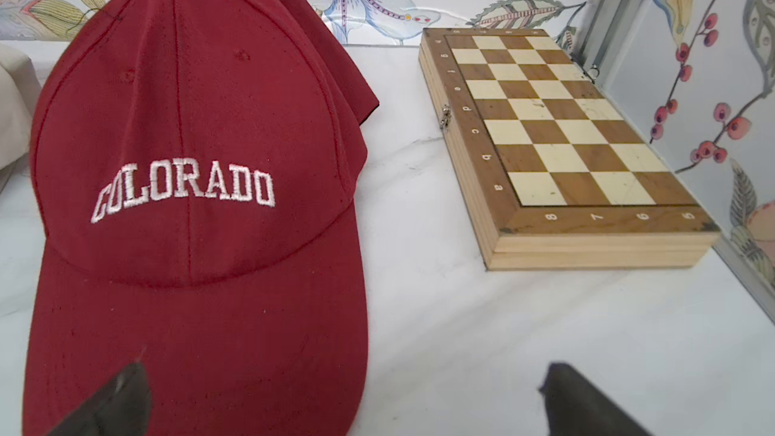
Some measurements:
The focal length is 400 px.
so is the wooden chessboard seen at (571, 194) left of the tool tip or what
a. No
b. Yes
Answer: a
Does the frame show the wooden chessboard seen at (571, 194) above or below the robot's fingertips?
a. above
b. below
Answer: a
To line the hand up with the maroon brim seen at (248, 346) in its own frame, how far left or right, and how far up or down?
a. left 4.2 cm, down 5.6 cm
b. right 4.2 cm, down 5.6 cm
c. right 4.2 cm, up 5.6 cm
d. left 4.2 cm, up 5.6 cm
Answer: a
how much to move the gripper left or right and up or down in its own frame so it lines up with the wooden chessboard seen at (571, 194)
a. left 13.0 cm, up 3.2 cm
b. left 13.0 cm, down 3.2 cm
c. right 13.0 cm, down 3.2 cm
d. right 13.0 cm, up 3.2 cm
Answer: c
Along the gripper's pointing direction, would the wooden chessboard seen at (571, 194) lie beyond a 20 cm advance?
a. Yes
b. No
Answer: b
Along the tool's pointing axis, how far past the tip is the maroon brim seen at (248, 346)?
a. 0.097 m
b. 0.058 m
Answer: b
